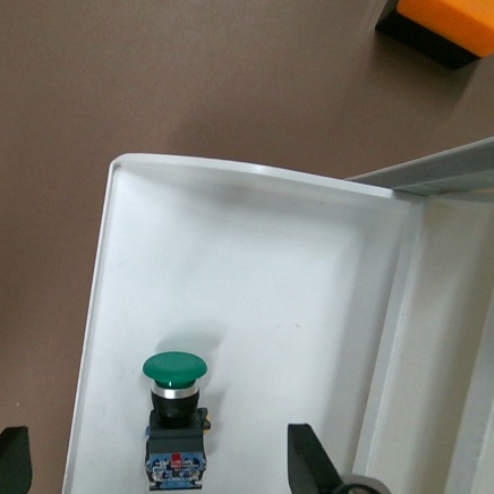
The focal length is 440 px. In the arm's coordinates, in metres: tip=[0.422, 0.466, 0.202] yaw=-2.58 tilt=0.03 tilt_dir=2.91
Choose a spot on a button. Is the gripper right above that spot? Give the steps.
Button: pixel (175, 417)
Going straight down, the gripper lands at: (164, 342)
Offset right in the picture: about 0.006 m
Offset up in the picture: about -0.037 m
Picture right, in the arm's axes = (cos(yaw), sin(yaw)) = (cos(-2.58), sin(-2.58)) = (-0.846, -0.533)
Picture up, in the arm's axes = (-sin(yaw), cos(yaw)) = (0.533, -0.846)
Move = offset right * picture right + offset up * picture up = 0.006 * (-0.846, -0.533) + (-0.037) * (0.533, -0.846) = (-0.025, 0.028) m
Target = tip + move = (0.422, 0.466) + (-0.025, 0.028) = (0.397, 0.494) m
Length of the move = sqrt((-0.025)^2 + 0.028^2) = 0.038 m
Lined up (within 0.02 m)? 0.038 >= 0.02, so no
